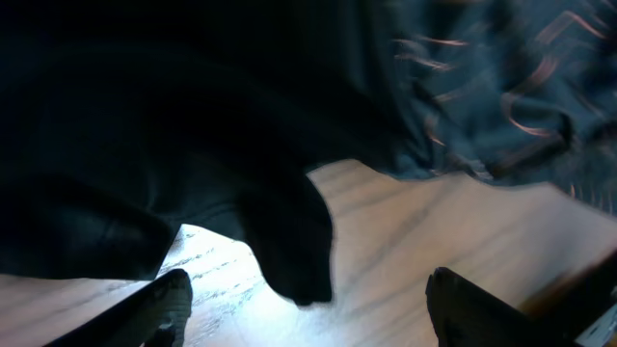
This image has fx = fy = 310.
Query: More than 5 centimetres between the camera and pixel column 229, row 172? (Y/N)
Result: Y
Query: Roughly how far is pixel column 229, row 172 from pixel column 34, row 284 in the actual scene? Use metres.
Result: They're about 0.064 metres apart.
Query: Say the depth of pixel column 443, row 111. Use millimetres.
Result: The depth is 131 millimetres.
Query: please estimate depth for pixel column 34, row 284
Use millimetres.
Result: Close to 90 millimetres.
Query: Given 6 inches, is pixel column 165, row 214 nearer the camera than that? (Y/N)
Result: Y
